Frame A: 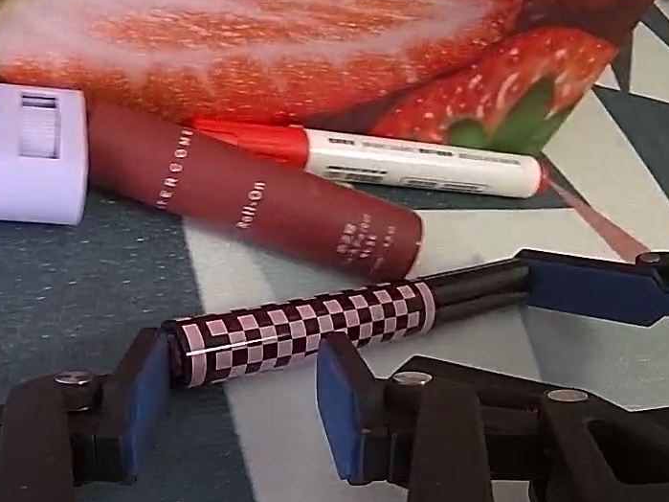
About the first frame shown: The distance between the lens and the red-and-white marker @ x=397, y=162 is 23.7 cm.
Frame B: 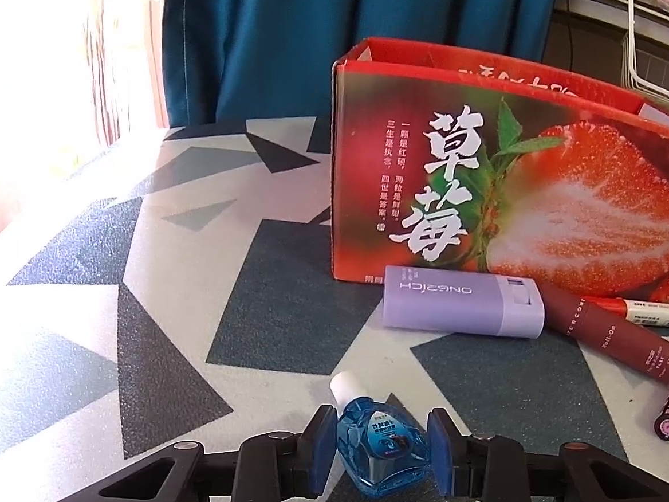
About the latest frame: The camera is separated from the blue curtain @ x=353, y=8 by 40.0 cm.
